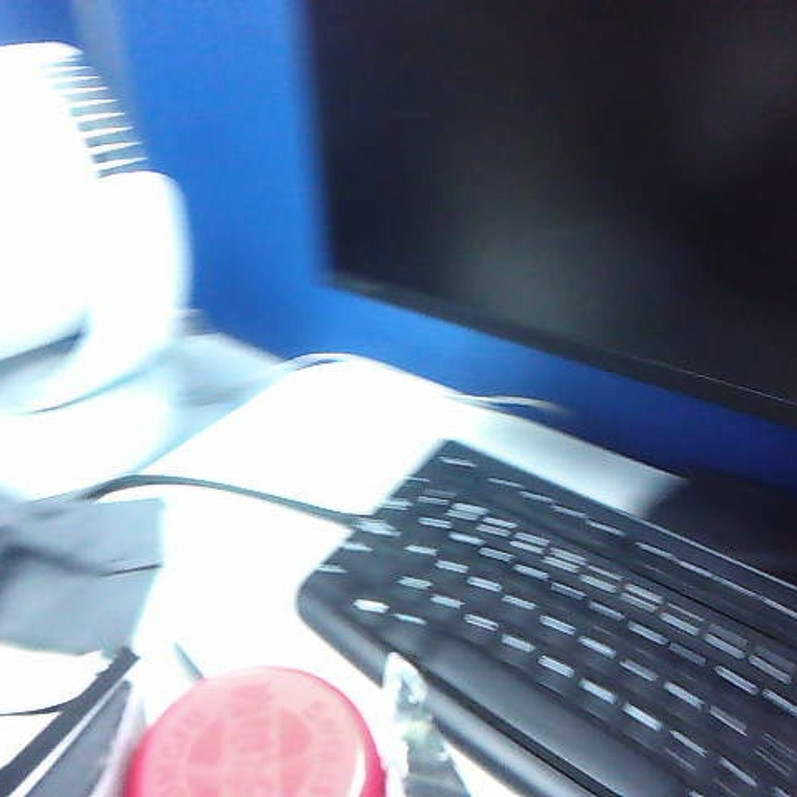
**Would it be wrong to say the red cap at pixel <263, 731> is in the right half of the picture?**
yes

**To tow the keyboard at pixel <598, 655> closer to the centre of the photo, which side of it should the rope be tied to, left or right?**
left

